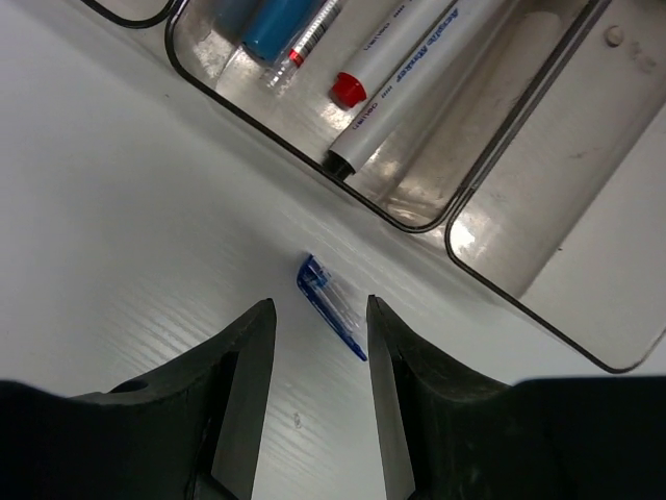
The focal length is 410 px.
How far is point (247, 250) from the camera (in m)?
0.159
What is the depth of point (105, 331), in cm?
15.8
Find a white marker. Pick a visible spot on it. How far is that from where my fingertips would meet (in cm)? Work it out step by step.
Where the fingertips would meet: pixel (320, 306), depth: about 14.9 cm
White marker: pixel (366, 72), depth: about 13.8 cm
Forward = object depth - fingertip depth = 13.8 - 14.9 = -1.1 cm
Right of the fingertips: about 1.6 cm
Down from the fingertips: about -8.0 cm
Total distance = sqrt(forward^2 + right^2 + down^2) = sqrt((-1.1)^2 + 1.6^2 + (-8.0)^2) = 8.2 cm
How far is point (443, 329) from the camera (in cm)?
17.9
